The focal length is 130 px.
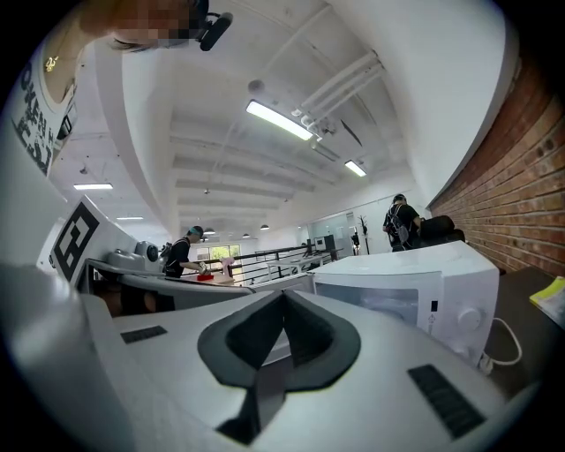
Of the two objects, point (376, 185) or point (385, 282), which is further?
point (376, 185)

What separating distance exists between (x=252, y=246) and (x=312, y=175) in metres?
3.533

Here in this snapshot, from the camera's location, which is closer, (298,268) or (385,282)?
(385,282)

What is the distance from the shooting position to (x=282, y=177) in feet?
14.870

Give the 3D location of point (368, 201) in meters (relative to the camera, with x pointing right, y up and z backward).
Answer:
(2.855, 0.780, -4.080)

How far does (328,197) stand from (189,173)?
4.854 metres

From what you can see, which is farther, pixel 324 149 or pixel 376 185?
pixel 376 185

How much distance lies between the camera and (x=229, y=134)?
1.932m

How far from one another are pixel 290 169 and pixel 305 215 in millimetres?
2078

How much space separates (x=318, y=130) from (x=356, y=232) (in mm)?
3665

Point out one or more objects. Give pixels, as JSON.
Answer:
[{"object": "microwave", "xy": [415, 290]}]

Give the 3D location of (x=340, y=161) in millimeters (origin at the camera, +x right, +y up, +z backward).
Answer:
(1373, 1553, -2985)

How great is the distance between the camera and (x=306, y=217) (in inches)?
206.82

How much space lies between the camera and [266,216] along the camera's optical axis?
222.46 inches

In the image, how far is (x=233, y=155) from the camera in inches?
120.47

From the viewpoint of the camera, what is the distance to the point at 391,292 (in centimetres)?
41.3

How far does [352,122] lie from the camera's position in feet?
6.758

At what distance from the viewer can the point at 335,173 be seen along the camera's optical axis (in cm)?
457.6
